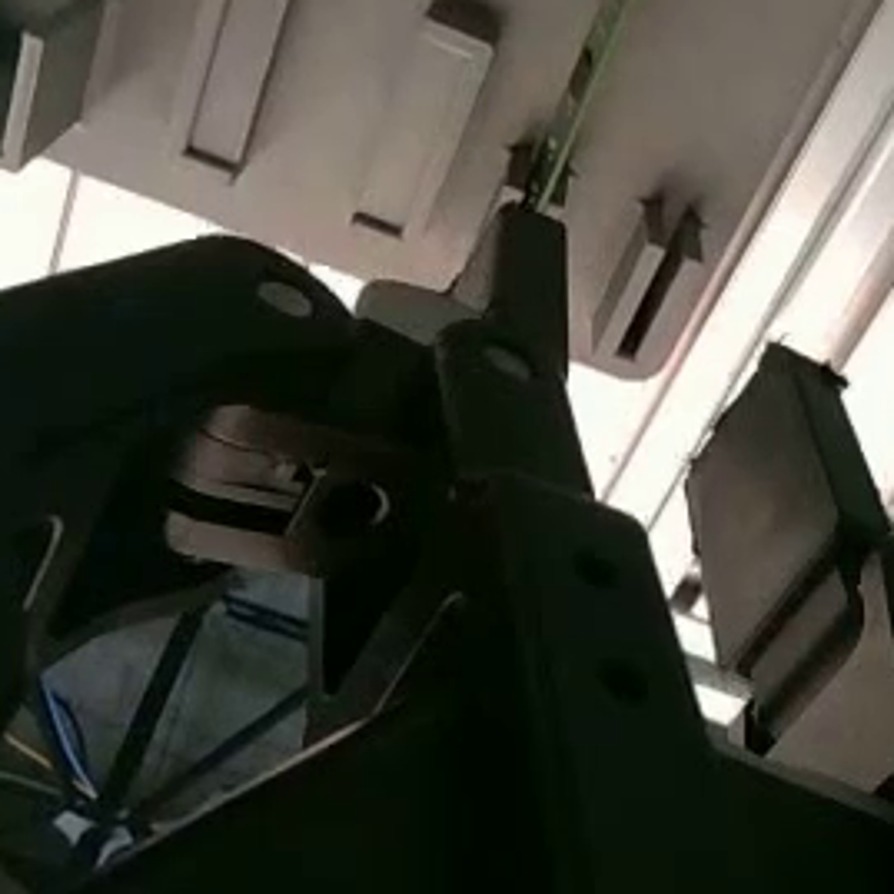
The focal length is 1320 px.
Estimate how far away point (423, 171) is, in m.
0.32
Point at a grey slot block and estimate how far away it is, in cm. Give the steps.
Pixel: (430, 101)
Opposite edges: (380, 230), (470, 5)
Apparent span = √((470 − 380)² + (230 − 5)²) = 242 px
True span ≈ 5.8 cm
Depth = focal length × true span / apparent span = 1320 × 5.8 / 242 = 31.6 cm
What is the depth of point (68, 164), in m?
0.33
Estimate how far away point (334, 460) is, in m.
0.11
